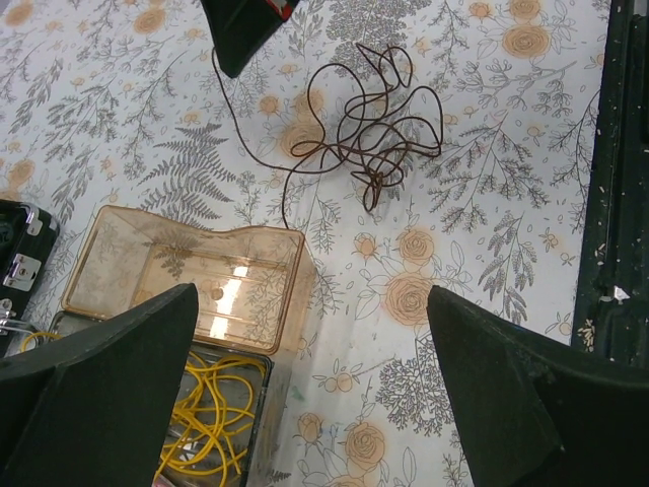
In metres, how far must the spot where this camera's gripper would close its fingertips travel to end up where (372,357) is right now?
0.155

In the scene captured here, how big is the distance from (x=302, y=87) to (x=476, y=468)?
0.354 m

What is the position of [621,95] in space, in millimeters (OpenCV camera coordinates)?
(249, -124, 321)

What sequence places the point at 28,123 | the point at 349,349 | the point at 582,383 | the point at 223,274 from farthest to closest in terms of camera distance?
the point at 28,123 > the point at 223,274 > the point at 349,349 > the point at 582,383

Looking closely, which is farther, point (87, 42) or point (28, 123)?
point (87, 42)

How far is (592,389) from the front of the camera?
0.062m

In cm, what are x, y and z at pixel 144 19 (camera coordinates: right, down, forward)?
(-20.2, -26.6, 46.1)

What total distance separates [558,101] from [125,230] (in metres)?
0.370

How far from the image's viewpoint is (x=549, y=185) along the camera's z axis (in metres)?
0.306

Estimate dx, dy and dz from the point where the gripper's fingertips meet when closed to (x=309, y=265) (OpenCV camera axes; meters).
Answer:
(-0.004, -0.005, 0.142)

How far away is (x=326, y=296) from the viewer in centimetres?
30.7

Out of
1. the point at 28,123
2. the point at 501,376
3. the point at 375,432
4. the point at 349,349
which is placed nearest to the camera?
the point at 501,376

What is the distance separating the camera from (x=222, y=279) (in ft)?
1.074

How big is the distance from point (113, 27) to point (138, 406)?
51.2cm

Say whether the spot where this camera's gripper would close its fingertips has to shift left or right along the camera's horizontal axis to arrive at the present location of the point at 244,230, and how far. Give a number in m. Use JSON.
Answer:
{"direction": "left", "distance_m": 0.047}

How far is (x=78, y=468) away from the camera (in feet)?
0.253

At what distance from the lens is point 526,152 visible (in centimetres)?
31.8

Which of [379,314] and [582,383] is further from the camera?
[379,314]

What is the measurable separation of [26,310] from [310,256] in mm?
264

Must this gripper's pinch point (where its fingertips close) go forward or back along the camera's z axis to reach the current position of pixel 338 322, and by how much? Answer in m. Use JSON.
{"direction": "forward", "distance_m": 0.149}

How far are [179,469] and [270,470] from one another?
0.210ft

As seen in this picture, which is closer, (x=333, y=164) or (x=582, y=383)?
(x=582, y=383)

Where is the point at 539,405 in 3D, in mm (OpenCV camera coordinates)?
(43, 30, 76)

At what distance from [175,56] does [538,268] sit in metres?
0.411

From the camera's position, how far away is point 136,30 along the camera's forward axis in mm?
457

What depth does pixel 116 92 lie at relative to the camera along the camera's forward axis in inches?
16.79

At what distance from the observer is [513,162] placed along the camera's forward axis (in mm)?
317
